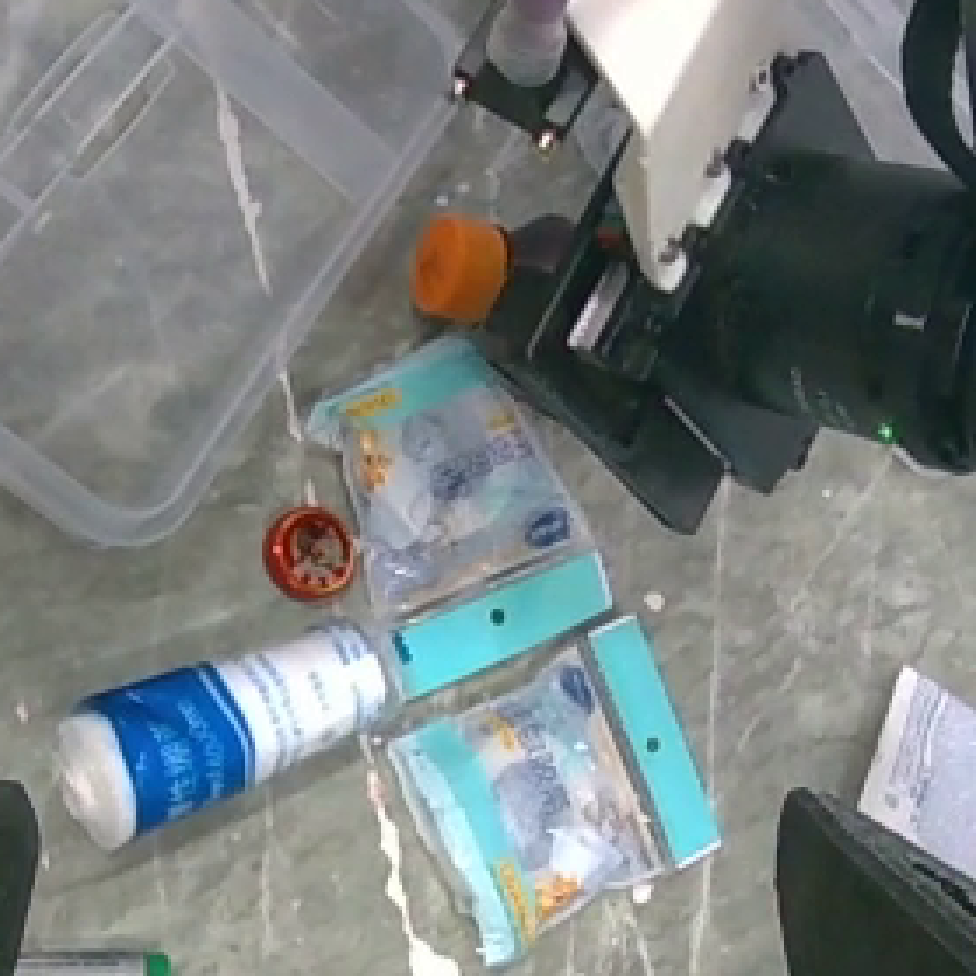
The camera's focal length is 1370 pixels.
[INFO] object width the blue-white tube at (159, 746) (millimeters): 33
[INFO] length (the blue-white tube at (159, 746)) (millimeters): 86
[INFO] the blue-white tube at (159, 746) distance to camera (millimeters): 321
